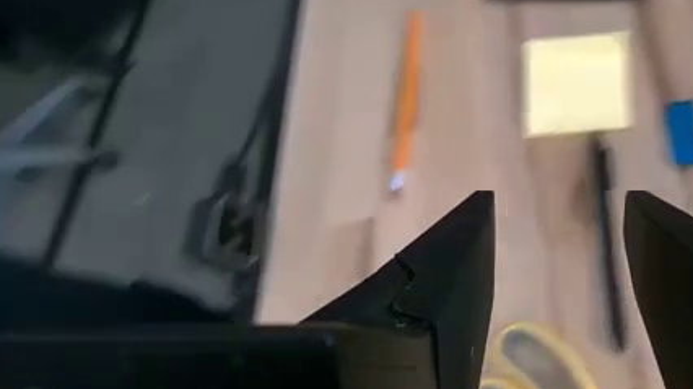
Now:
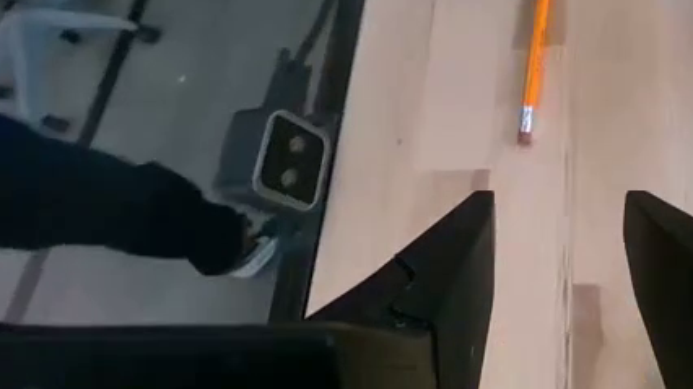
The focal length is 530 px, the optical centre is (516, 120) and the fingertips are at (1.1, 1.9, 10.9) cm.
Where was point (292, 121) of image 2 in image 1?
[234, 204]
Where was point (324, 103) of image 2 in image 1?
[254, 195]
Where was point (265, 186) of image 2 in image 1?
[220, 247]
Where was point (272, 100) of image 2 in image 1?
[219, 191]
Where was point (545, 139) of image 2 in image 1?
[411, 193]
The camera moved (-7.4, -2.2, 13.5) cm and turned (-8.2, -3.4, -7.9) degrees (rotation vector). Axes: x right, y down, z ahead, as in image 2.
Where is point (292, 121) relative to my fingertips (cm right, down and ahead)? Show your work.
Match in image 1: (234, 204)
Lens distortion: small
Corrected for the turn = (234, 204) rotated by (8.2, 3.4, 7.9) degrees = (272, 91)
Parallax in y = 91 − 121 = -30 px
Pixels from centre = 91 − 120 = -29 px
Depth = (focal length × move down − pixels from centre × move ahead) ÷ parallax = (530 × (-2.2) − (-29) × 13.5) ÷ (-30) = (-1166 − (-391.5)) ÷ (-30) = -774.5 ÷ (-30) = 25.8 cm
Right of the camera ≈ -11.1 cm
Down from the camera ≈ 0.0 cm
From the fingertips = (right, down, depth) − fingertips = (-11.1, 0.0, 25.8) − (1.1, 1.9, 10.9) = (-12.2, -1.9, 14.9) cm
Between the fingers? no
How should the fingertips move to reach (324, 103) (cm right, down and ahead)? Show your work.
Match in image 1: (254, 195)
Lens distortion: small, but the shift is too small to rely on once the turn is undone
Estimated depth ≈ 31.6 cm
Right of the camera = (x − centre x) × depth ÷ focal length = (324 − 516) × 31.6 ÷ 530 = -11.4 cm
Down from the camera = (y − centre y) × depth ÷ focal length = (103 − 120) × 31.6 ÷ 530 = -1.0 cm
From the fingertips = (right, down, depth) − fingertips = (-11.4, -1.0, 31.6) − (1.1, 1.9, 10.9) = (-12.5, -2.9, 20.7) cm
Between the fingers? no
